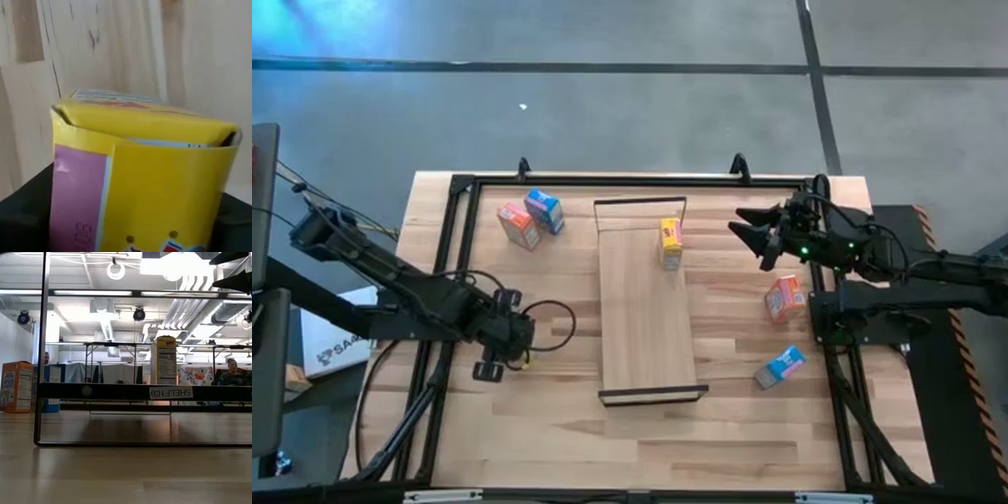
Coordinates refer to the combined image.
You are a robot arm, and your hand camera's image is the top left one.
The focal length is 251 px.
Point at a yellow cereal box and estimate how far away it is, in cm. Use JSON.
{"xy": [142, 185], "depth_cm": 5.5}
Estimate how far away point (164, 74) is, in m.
0.186
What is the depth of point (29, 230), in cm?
5.0
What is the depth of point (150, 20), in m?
0.180
